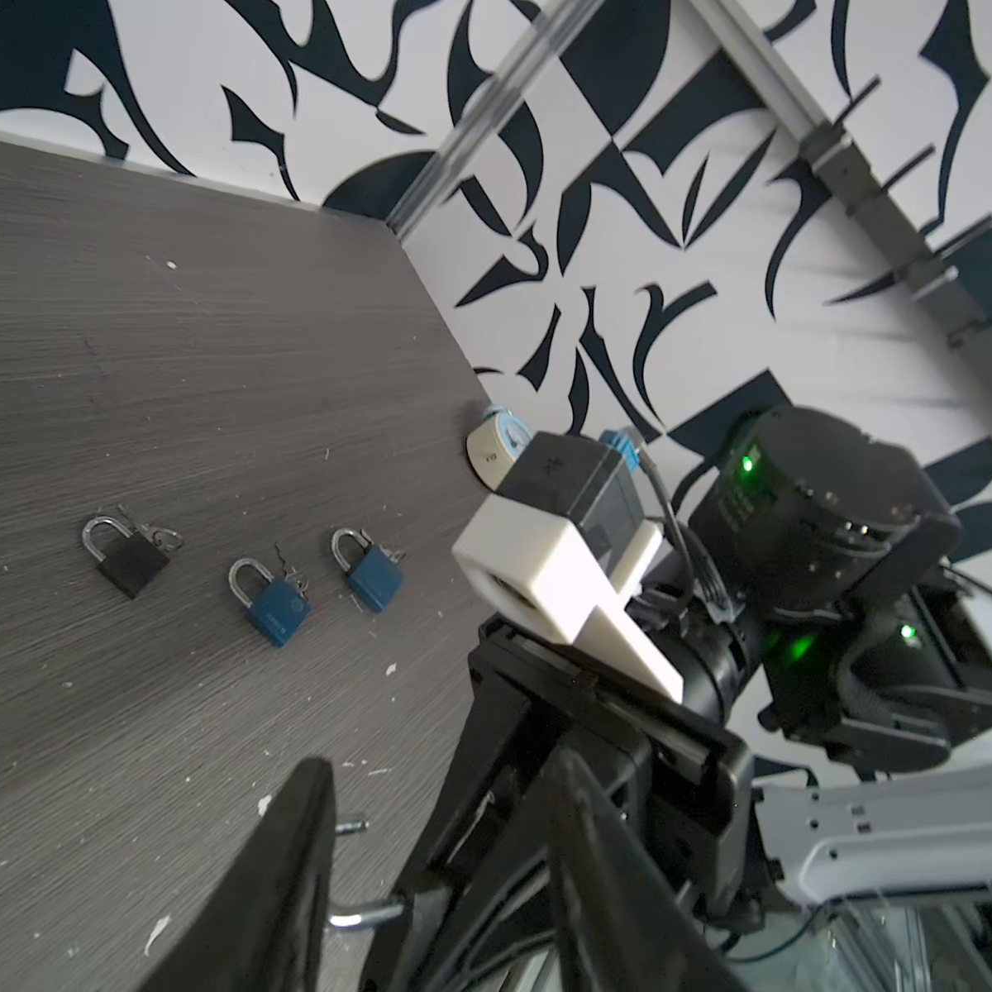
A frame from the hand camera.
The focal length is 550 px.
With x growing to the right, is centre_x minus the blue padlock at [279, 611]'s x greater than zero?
yes
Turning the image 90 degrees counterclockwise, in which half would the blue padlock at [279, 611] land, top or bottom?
bottom
